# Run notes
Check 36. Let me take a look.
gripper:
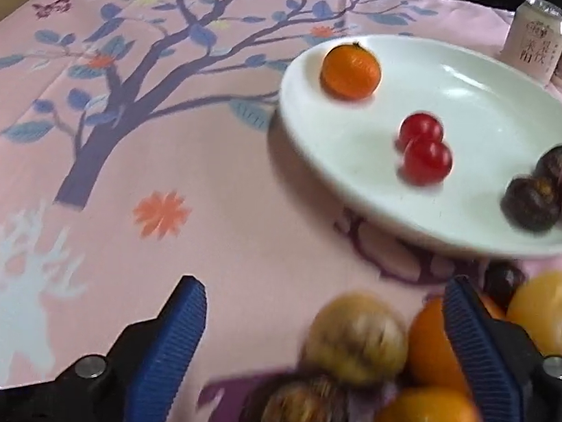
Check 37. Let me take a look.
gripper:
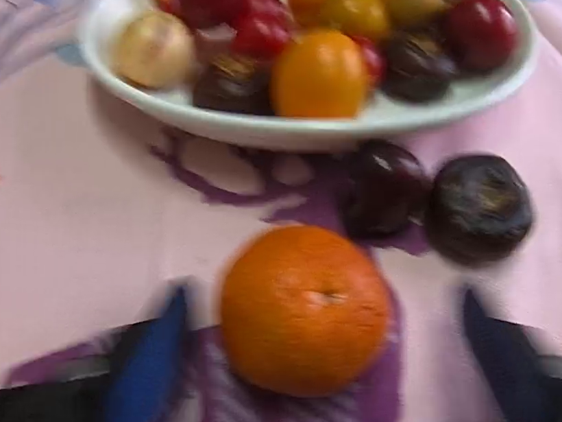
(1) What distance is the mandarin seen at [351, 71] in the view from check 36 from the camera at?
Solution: 12.2 inches
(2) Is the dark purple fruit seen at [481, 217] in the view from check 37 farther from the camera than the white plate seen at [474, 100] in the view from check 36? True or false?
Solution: False
